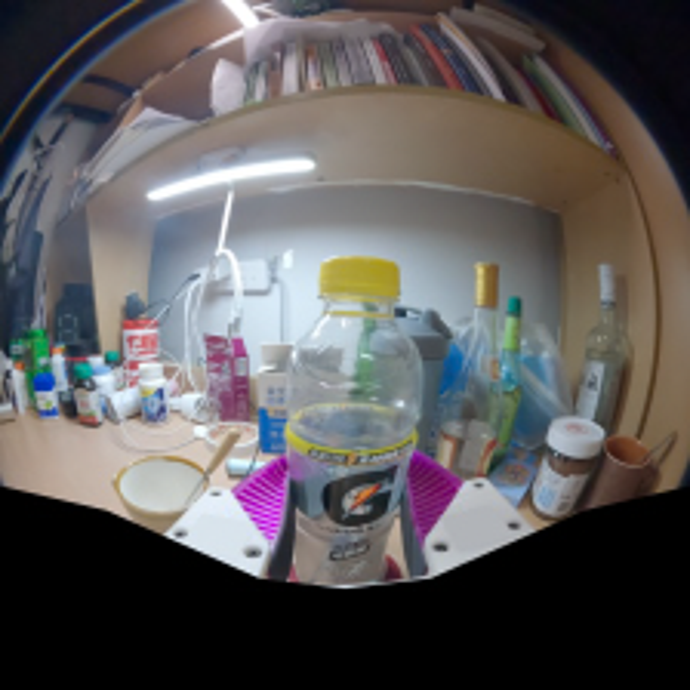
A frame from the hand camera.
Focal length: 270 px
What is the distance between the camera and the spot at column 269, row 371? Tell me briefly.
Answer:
The camera is 14.7 inches from the spot at column 269, row 371.
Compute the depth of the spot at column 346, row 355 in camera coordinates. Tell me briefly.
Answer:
4.0 inches from the camera.
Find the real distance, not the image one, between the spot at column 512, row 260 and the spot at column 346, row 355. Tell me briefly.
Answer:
That's roughly 25.2 inches.
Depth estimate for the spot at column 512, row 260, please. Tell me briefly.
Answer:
I'd estimate 21.5 inches.
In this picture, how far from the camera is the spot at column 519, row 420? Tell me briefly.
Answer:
Depth: 13.3 inches.
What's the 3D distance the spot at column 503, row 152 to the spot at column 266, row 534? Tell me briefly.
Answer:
That's roughly 17.9 inches.
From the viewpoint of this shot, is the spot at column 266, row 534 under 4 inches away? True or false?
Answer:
true
